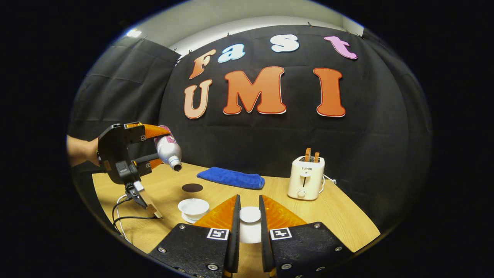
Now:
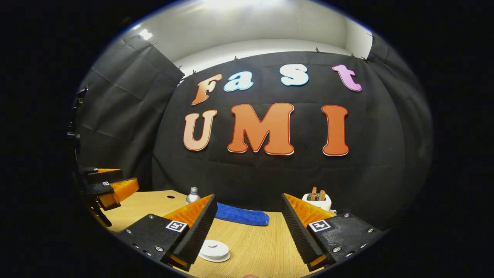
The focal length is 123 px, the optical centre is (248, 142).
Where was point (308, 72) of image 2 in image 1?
[298, 40]
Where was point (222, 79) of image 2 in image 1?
[216, 53]
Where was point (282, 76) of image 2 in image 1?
[273, 45]
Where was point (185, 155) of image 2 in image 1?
[187, 124]
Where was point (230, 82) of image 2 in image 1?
[223, 55]
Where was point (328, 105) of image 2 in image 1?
[320, 68]
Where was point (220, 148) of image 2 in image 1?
[217, 112]
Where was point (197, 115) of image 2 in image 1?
[194, 86]
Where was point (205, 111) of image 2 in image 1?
[201, 82]
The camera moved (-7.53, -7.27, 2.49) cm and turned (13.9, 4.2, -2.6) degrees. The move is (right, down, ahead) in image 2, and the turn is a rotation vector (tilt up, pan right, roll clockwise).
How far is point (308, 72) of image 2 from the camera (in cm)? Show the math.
Same point in image 1: (298, 40)
Lens distortion: too large to triangulate
Depth by eye ≈ 59.7 cm
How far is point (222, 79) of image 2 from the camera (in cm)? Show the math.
Same point in image 1: (216, 53)
Lens distortion: too large to triangulate
Depth by eye ≈ 85.2 cm
